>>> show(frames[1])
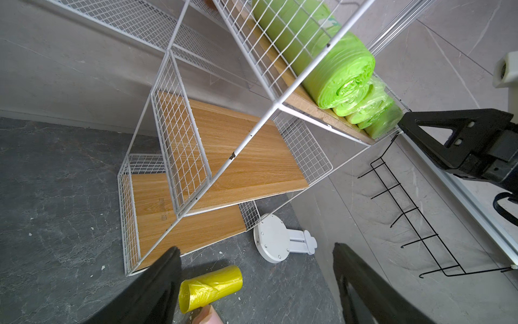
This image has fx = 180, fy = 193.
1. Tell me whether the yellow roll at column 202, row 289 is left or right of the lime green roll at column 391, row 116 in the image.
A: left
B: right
A
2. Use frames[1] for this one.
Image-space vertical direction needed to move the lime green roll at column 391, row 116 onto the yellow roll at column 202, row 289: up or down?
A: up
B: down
B
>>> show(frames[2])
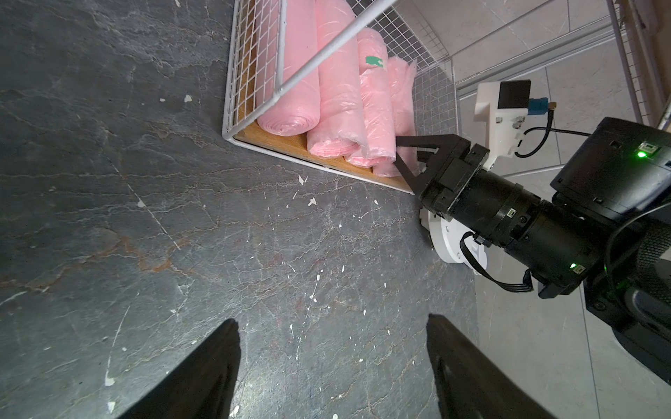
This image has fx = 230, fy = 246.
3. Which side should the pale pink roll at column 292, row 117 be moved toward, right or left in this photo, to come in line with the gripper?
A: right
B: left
A
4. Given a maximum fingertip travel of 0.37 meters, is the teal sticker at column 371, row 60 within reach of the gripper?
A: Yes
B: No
A
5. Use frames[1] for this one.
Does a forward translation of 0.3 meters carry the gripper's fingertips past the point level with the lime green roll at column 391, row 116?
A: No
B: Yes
B
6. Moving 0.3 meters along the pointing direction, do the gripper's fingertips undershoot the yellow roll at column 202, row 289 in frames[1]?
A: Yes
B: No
B
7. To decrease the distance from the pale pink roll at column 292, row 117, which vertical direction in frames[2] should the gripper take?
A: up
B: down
A
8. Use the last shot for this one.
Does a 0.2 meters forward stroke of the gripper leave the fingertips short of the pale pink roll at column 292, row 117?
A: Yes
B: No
B
